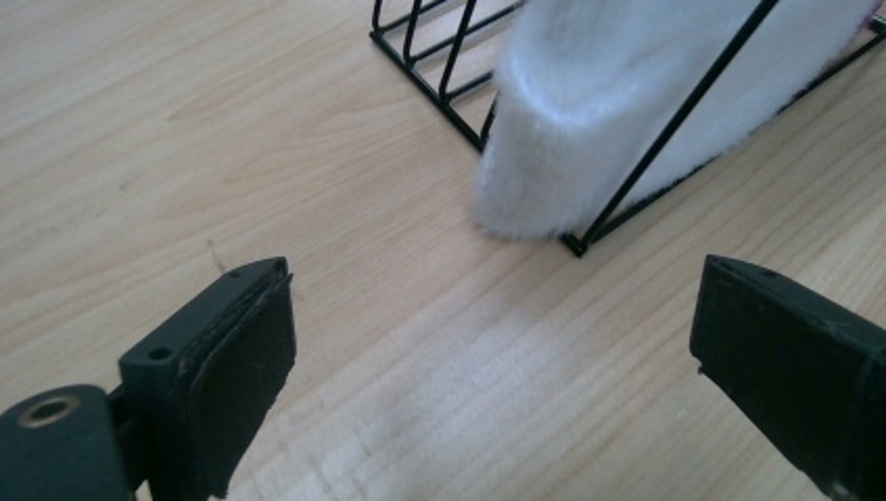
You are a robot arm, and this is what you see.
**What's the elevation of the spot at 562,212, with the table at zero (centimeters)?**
Its height is 1.7 cm.

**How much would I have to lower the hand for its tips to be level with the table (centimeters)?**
The drop is 5.5 cm.

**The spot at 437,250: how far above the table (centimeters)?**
It's 0.0 cm up.

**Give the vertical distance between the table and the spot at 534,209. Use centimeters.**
Its height is 2.0 cm.

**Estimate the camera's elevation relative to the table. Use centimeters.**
It's 16.0 cm up.

